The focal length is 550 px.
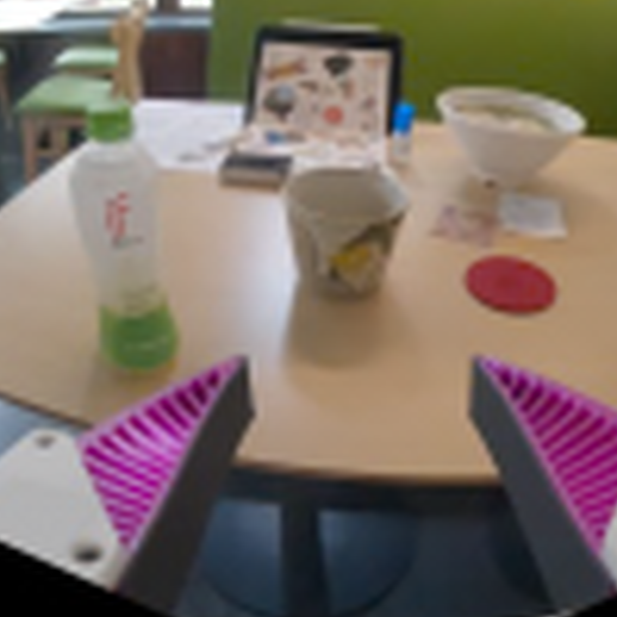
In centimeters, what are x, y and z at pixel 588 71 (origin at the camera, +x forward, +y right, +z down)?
(125.3, 77.4, -61.7)

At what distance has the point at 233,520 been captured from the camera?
116.4 centimetres

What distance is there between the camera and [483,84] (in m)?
1.310

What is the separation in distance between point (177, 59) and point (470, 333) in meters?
2.840

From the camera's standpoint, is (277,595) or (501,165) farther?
(277,595)

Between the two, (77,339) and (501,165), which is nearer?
(77,339)

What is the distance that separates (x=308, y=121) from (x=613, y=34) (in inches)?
39.29

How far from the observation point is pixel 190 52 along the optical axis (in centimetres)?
273.8

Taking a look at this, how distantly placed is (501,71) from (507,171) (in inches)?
32.27

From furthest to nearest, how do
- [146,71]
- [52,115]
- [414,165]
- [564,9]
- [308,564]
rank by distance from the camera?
[146,71], [52,115], [564,9], [308,564], [414,165]

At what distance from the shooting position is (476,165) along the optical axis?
2.201 ft

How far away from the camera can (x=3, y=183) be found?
2.328 m

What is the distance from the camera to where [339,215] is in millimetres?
516

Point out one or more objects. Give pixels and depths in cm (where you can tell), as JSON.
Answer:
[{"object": "white bowl", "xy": [507, 146], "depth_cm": 60.1}, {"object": "tall clear cup", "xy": [127, 246]}]

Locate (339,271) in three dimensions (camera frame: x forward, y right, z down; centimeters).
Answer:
(45.2, 2.6, -3.1)

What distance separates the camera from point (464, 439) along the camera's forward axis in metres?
0.351

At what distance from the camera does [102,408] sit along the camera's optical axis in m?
0.361

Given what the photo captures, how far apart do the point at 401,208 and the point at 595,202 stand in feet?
1.119
